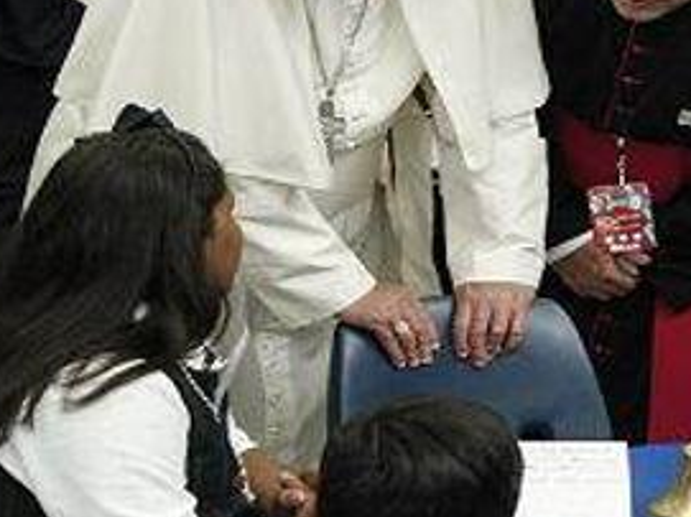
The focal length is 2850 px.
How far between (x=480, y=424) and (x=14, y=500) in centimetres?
71

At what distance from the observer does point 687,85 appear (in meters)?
4.48

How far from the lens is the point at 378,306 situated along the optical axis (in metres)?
4.03

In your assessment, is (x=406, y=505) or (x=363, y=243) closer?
(x=406, y=505)

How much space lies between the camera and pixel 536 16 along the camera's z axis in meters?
4.54

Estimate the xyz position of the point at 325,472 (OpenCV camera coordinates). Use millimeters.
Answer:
(-19, 198, 2648)

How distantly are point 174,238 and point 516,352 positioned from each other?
931 millimetres

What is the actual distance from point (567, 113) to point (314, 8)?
572mm

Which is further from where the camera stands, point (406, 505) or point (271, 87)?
point (271, 87)

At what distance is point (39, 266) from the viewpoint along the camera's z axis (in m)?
3.29

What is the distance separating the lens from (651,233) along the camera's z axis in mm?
4491

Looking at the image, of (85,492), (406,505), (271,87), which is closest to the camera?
(406,505)

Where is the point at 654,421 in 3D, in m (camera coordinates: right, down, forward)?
(0.50, 0.26, 4.60)

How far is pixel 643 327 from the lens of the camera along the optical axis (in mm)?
4592

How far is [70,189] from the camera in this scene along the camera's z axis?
3.29 meters

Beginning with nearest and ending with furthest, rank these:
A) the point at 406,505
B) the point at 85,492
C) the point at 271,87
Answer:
1. the point at 406,505
2. the point at 85,492
3. the point at 271,87

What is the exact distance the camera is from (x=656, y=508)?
3510 millimetres

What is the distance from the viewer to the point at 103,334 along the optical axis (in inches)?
126

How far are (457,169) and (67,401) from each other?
1.29m

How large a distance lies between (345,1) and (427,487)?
173 cm

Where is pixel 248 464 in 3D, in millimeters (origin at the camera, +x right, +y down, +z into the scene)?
(-124, 264, 3655)

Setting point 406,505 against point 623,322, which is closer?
point 406,505

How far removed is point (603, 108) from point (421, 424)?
1.92 meters
